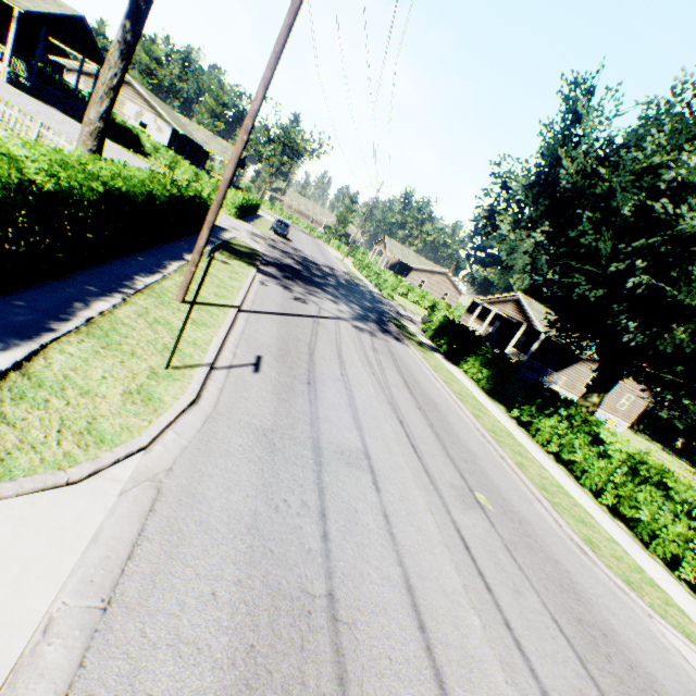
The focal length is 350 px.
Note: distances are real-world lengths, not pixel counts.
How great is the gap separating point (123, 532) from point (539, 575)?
259 inches

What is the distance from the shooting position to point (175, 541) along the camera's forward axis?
3502mm

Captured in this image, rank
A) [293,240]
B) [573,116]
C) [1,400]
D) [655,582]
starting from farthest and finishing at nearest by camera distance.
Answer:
1. [293,240]
2. [573,116]
3. [655,582]
4. [1,400]

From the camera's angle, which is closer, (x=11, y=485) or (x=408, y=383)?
(x=11, y=485)

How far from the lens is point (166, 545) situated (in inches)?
135

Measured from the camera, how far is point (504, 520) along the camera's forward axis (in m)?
7.25

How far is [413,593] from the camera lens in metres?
4.41

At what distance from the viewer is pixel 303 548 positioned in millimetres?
4180

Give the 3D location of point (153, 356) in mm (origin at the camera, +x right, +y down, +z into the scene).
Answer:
(-3351, 141, 6008)

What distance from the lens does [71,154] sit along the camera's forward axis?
282 inches

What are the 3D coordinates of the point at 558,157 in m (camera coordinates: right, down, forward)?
(7.28, -6.60, 12.04)

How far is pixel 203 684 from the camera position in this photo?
265 centimetres

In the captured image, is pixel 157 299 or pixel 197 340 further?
pixel 157 299

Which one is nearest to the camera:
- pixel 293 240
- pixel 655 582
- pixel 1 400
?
pixel 1 400

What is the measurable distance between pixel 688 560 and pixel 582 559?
13.6 ft

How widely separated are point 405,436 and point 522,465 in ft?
15.2

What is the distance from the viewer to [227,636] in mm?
3004

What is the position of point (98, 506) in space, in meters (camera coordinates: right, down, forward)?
(-2.46, 1.56, 3.43)

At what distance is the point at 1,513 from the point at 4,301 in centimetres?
393

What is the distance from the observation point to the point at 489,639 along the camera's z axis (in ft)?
14.3

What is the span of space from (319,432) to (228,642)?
12.7 ft

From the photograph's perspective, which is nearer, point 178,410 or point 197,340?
point 178,410

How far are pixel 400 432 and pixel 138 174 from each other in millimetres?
10307
